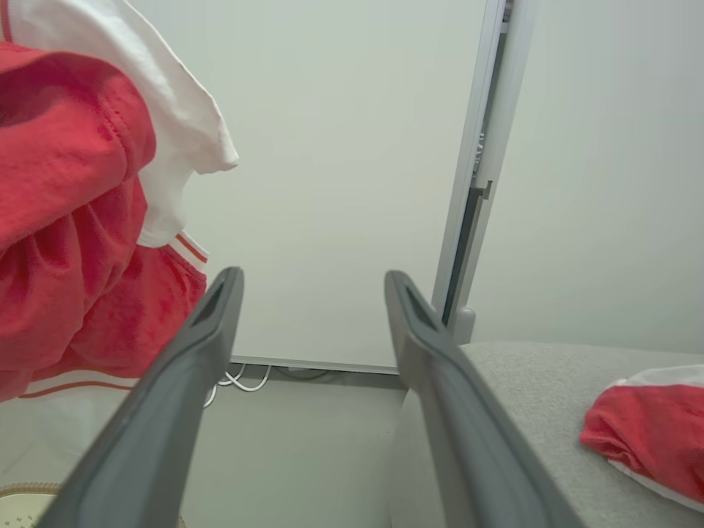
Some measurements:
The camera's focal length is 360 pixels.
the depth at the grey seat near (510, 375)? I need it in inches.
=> 15.9 in
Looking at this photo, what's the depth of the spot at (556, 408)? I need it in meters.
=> 0.352 m
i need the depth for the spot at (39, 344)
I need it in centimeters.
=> 12.7 cm
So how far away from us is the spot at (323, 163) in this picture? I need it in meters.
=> 0.641 m
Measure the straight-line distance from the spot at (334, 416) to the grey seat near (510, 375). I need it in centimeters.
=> 47.4 cm
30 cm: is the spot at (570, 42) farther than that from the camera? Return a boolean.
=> true
